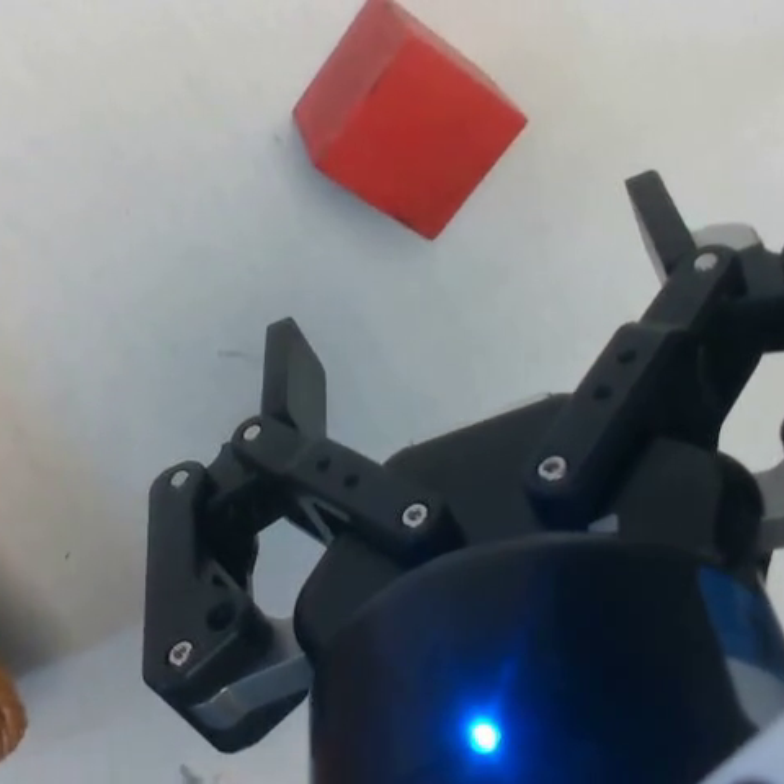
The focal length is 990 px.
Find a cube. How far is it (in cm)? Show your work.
Location: (404, 123)
Opposite edges: (326, 61), (479, 182)
Span in the image = √((479 − 326)² + (182 − 61)²) = 195 px
Real span ≈ 6.5 cm
Distance from the camera = focal length × real span / span in the image = 990 × 6.5 / 195 = 33.0 cm
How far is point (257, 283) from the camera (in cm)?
37.9
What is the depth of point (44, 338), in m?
0.377
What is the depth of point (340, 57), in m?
0.325
